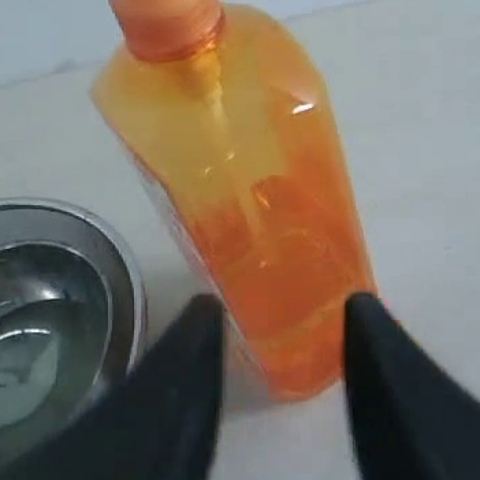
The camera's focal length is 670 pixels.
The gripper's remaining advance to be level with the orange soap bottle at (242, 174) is 12.3 centimeters.
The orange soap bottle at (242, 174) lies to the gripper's left.
